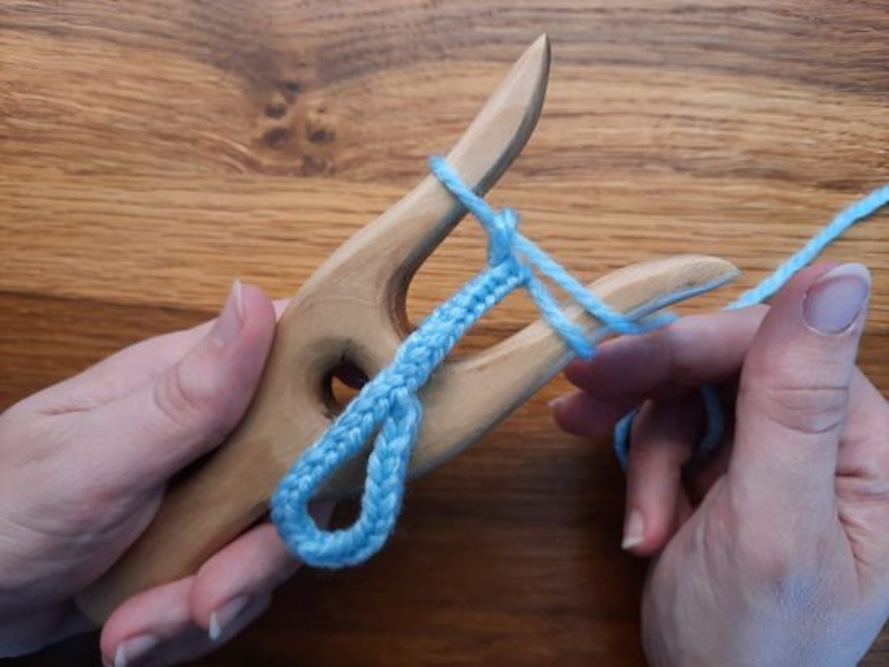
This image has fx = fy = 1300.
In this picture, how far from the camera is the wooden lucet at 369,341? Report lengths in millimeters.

Close to 304 millimeters.

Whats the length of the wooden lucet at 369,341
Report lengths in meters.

It measures roughly 0.168 meters.

